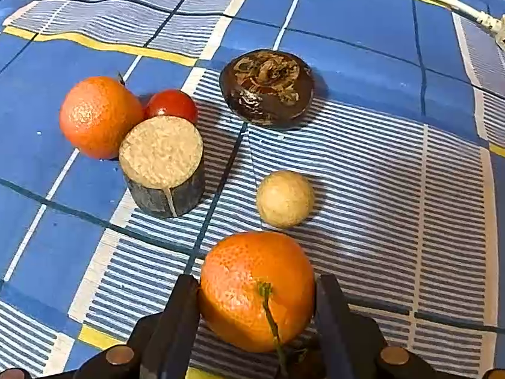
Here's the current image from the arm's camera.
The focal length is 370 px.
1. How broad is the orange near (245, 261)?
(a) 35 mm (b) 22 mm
(a)
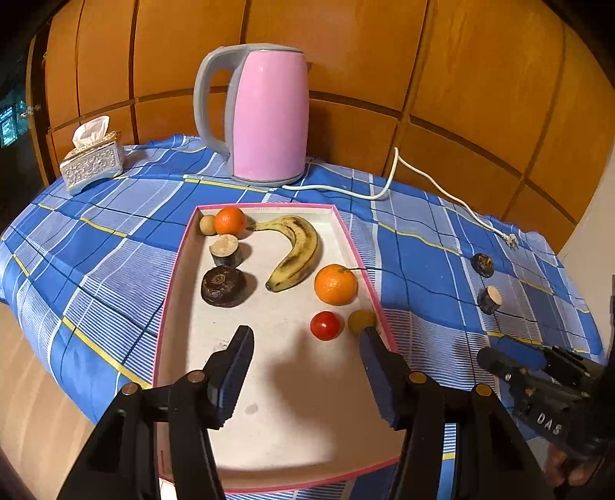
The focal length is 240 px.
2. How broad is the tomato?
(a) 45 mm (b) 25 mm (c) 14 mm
(b)
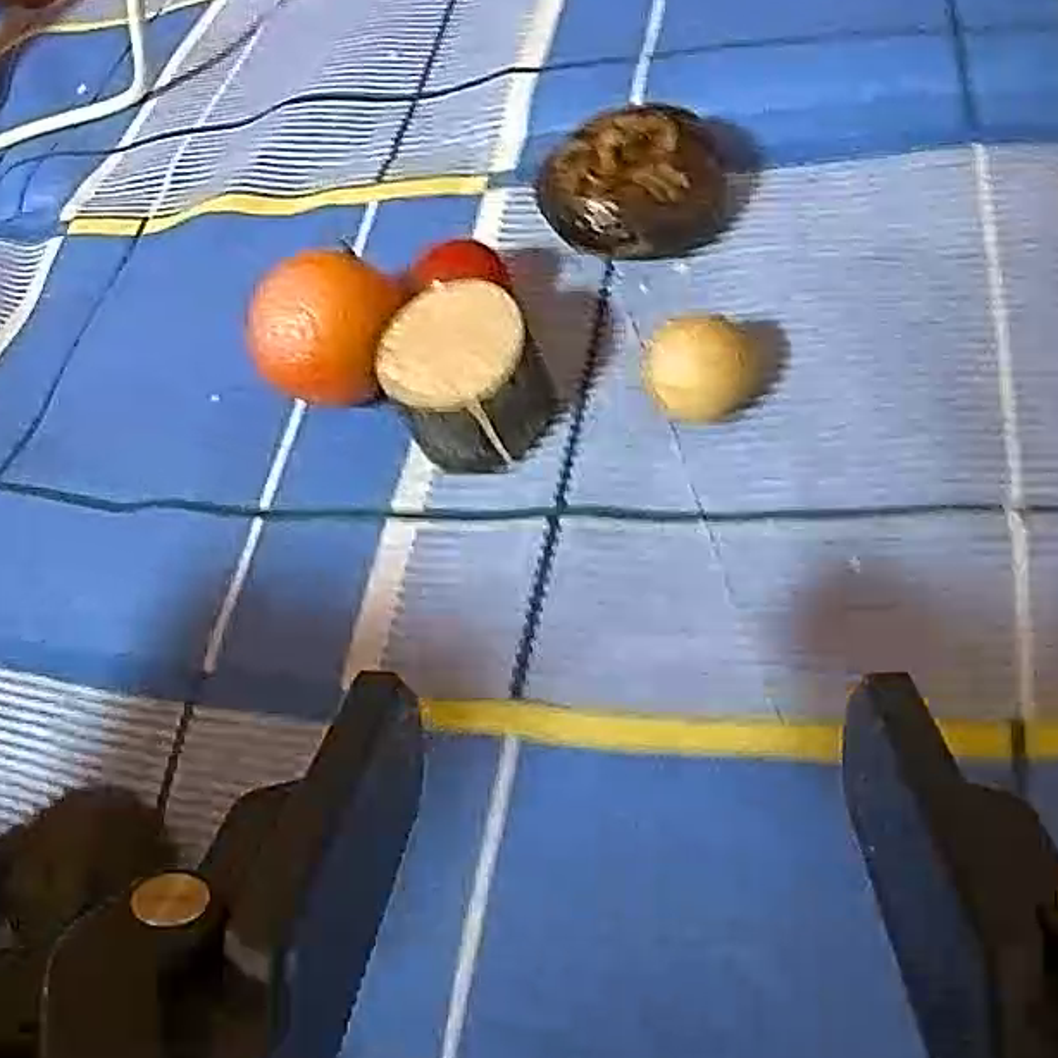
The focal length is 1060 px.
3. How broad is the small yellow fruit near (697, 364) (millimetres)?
24 mm
